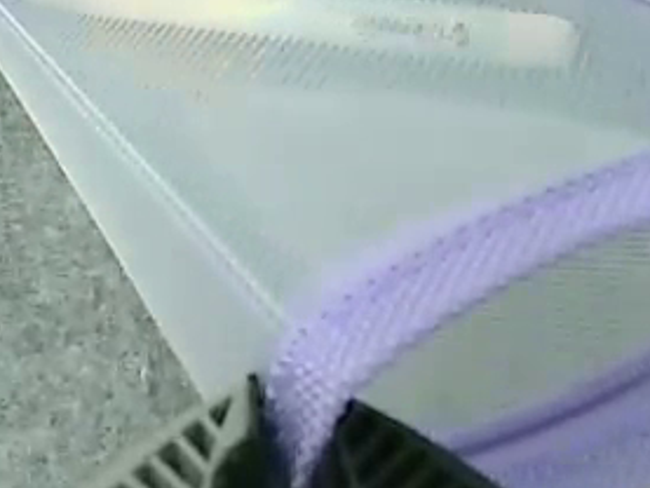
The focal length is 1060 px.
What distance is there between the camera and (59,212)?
0.936 feet

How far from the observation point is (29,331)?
280mm

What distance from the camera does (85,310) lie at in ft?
0.930

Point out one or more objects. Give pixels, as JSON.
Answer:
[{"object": "pen", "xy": [292, 17]}]

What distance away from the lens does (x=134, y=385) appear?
284mm

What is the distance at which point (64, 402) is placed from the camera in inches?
11.01
